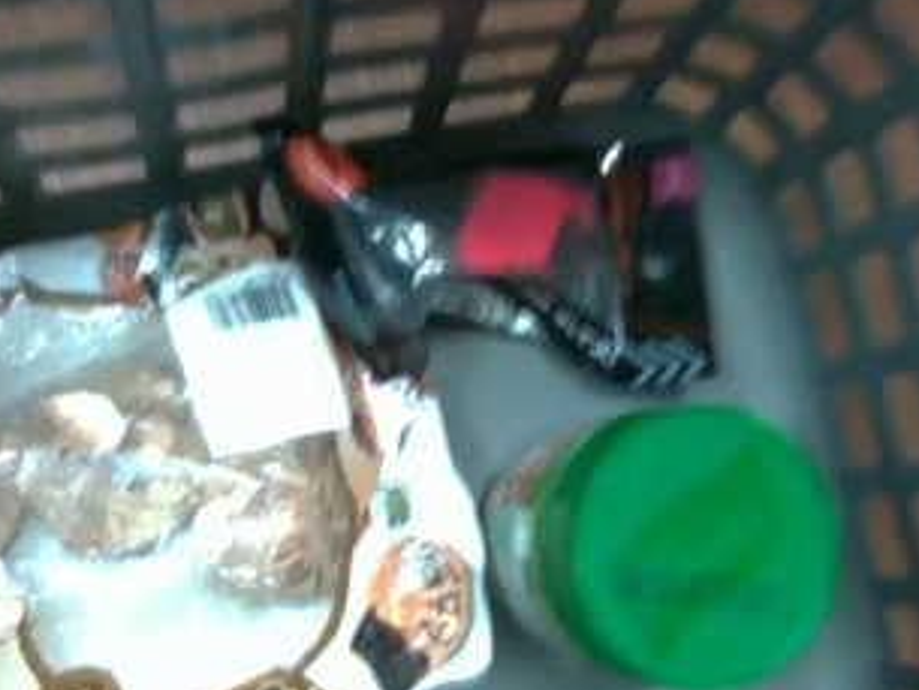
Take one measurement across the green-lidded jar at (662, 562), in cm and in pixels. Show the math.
Actual size ≈ 6.0 cm
Endpoints: (662, 411), (662, 685)
Apparent size = 685 - 411 = 274 px
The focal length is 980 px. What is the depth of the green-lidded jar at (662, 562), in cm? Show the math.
Depth = focal length * actual size / apparent size = 980 * 6.0 / 274 = 21.5 cm
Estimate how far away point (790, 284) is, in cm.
31.0
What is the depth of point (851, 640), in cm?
31.3
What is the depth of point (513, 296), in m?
0.286
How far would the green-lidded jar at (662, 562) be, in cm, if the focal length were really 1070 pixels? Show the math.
Depth = focal length * actual size / apparent size = 1070 * 6.0 / 274 = 23.4 cm
